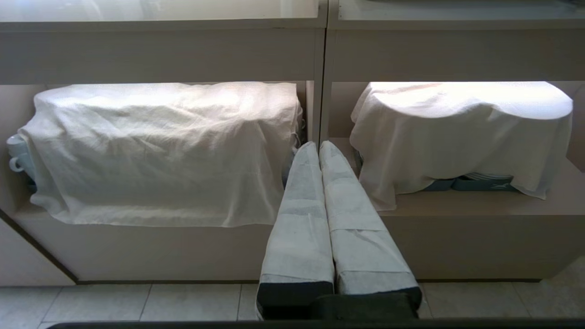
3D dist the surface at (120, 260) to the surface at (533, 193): 49.8 inches
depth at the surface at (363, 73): 20.3 inches
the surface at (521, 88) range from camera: 30.2 inches
